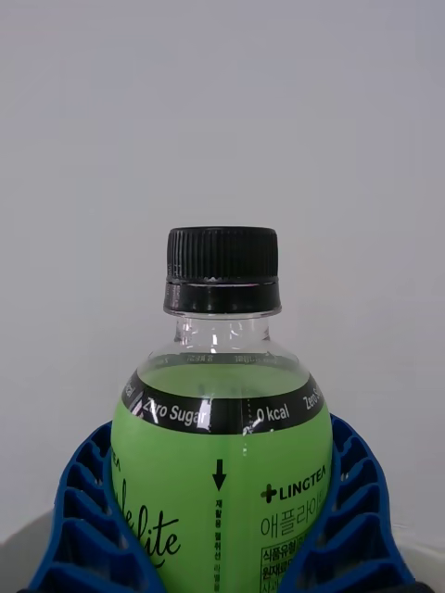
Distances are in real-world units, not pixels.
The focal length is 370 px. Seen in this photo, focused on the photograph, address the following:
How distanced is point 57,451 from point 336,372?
330 mm

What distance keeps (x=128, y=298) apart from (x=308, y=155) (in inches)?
8.90

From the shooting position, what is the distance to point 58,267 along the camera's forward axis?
388 mm

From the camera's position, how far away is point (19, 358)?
40.6cm

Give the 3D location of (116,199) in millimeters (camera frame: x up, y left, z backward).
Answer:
(101, 108, -374)

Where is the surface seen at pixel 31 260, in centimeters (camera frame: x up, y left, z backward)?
(4.0, 20.7, -39.4)

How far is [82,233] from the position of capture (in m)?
0.381

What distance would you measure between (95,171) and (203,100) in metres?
0.132

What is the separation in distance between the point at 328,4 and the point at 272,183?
0.178 metres

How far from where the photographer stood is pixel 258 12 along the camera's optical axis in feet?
1.150

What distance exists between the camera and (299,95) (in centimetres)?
34.6

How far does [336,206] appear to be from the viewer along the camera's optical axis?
0.337 m

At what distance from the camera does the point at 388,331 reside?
33.7 cm

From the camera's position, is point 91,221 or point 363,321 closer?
point 363,321

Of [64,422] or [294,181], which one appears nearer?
[294,181]

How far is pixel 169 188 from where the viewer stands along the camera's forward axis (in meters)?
0.366

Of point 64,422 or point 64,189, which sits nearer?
point 64,189
